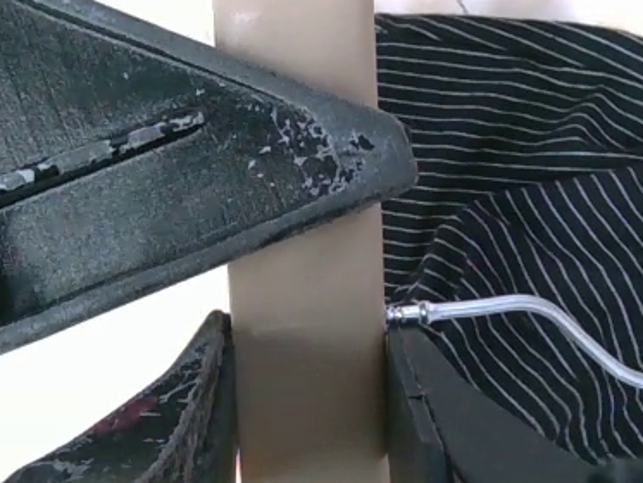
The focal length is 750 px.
The spot at <73, 230> has a depth from the camera of 11.8 cm.
Between the spot at <478, 209> and the spot at <354, 43>, the greater distance from the camera belongs to the spot at <478, 209>.
The camera sees the spot at <493, 368> at a depth of 24.6 cm.
The depth at the spot at <530, 232> is 24.4 cm.
The estimated depth of the spot at <561, 137> from the camera is 24.3 cm.
From the lens, the spot at <156, 390> is about 10.3 cm away.
